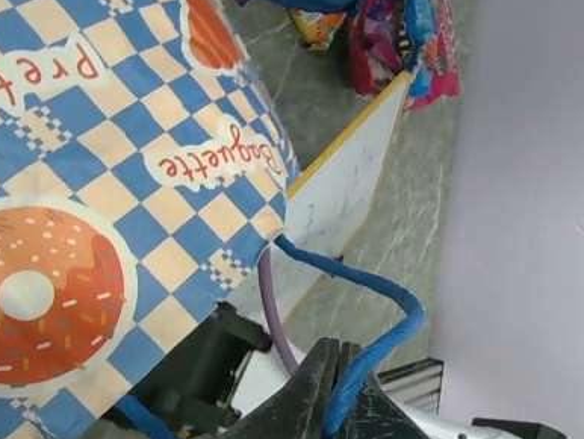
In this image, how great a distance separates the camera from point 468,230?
944 millimetres

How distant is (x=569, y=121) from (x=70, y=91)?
809mm

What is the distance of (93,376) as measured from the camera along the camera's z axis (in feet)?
0.665

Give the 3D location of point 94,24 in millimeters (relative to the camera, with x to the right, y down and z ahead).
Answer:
(-64, -63, 210)

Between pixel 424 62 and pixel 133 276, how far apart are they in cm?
52.7

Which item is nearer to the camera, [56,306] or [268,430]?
[268,430]

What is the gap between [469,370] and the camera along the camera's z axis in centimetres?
92.9

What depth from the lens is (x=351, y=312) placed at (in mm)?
745

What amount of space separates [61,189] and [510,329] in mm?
824

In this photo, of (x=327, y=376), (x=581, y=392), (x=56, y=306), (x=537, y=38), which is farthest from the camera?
(x=537, y=38)

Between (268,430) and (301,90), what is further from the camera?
(301,90)

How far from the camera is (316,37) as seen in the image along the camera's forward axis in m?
0.599

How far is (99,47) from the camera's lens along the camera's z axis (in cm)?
21.0

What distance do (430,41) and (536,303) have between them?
439 mm

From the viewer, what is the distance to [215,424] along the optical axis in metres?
0.319

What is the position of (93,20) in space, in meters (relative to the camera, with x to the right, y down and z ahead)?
(-0.064, -0.065, 0.210)

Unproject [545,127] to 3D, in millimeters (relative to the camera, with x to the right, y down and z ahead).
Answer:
(383, -139, 870)

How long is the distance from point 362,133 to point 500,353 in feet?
1.835

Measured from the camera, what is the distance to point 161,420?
31.9 cm

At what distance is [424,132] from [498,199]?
0.182m

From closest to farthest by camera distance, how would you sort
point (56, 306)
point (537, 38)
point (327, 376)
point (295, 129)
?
point (327, 376)
point (56, 306)
point (295, 129)
point (537, 38)

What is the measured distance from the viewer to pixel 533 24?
0.895m

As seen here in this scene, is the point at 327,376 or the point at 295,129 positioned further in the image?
the point at 295,129
